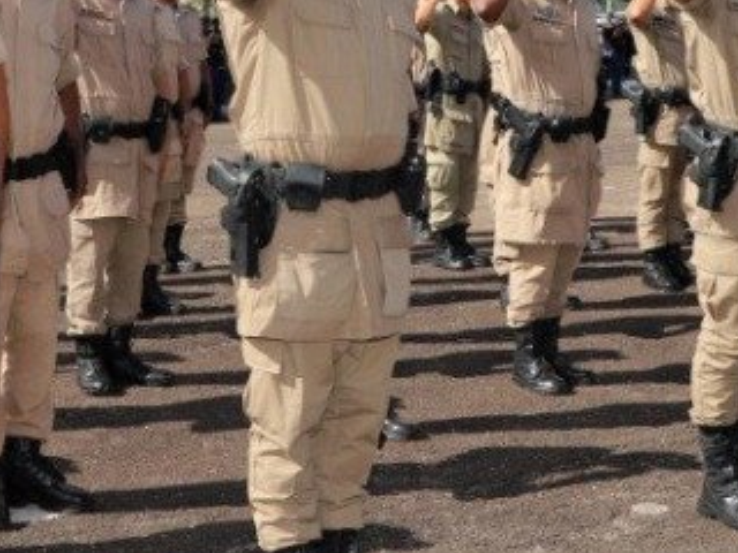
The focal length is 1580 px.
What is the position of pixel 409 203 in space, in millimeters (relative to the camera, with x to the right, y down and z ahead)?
(117, -209, 4534)

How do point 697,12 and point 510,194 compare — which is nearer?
point 697,12

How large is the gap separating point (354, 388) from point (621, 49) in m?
20.6

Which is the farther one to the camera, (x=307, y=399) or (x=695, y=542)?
(x=695, y=542)

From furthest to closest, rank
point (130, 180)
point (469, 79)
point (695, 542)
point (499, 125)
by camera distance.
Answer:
point (469, 79)
point (499, 125)
point (130, 180)
point (695, 542)

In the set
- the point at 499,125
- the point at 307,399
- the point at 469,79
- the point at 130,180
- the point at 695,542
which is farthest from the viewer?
the point at 469,79

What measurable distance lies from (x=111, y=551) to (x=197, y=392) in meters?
2.36

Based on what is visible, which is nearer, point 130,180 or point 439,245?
point 130,180

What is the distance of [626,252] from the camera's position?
12196 mm

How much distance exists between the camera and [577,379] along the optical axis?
7.73 meters

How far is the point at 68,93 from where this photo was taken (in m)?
5.81

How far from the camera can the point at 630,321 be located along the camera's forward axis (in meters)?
9.37

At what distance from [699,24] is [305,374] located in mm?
2179

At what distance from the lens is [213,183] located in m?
4.54

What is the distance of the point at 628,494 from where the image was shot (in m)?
5.81

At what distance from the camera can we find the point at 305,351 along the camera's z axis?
170 inches

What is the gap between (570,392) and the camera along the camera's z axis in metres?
7.48

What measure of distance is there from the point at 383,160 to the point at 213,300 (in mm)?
5799

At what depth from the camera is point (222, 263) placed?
465 inches

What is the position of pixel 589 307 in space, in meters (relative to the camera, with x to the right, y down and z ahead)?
(1.39, 0.20, 9.88)

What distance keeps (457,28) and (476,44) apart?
0.18 m

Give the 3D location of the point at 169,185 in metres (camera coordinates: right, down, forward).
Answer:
(-1.19, -0.55, 9.46)

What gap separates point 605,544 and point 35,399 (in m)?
2.08
